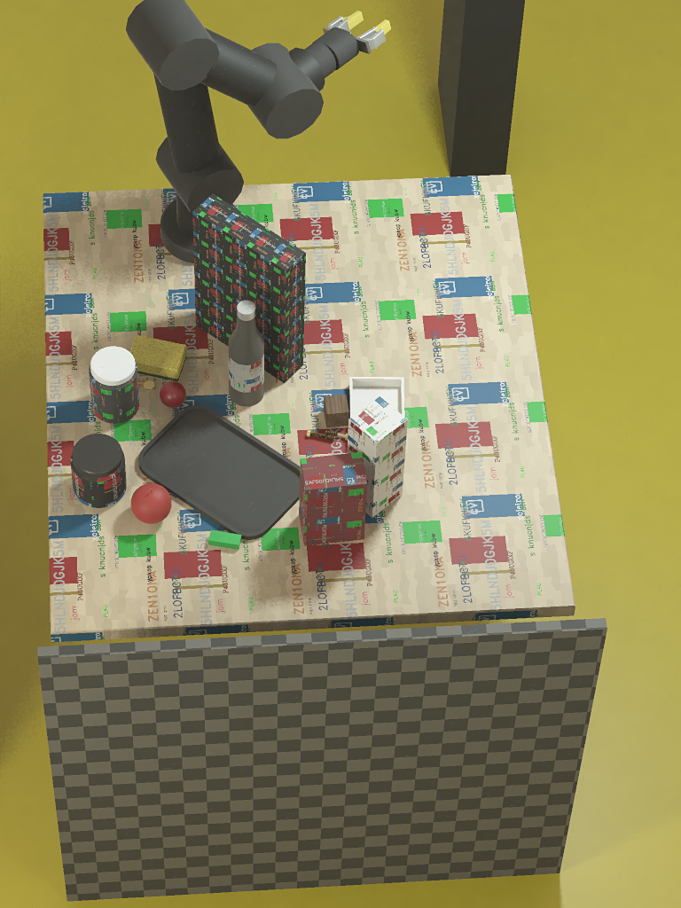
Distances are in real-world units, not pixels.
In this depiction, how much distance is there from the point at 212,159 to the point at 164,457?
1.704 ft

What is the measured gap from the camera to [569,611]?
14.672 feet

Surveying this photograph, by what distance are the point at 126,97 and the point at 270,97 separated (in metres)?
1.443

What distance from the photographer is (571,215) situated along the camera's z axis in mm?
5761

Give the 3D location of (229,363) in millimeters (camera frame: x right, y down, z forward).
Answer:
(-186, -150, 4617)

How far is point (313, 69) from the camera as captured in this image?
458.6 centimetres

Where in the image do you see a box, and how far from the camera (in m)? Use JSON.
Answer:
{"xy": [379, 451], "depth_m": 4.411}

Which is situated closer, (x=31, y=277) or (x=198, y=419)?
(x=198, y=419)

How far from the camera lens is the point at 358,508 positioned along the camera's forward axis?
445.1 centimetres

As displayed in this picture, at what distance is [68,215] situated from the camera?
16.134ft

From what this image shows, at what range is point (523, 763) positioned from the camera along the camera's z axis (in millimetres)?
4533

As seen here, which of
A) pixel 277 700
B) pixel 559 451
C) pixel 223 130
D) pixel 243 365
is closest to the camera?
pixel 277 700

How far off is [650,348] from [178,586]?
147.0cm

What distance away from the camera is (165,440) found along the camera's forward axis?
4630 millimetres

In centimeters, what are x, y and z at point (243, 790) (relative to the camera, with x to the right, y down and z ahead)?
(-15.9, 55.2, 453.7)

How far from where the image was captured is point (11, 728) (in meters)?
5.011

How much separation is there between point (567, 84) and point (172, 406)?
1694 millimetres

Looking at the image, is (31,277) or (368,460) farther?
(31,277)
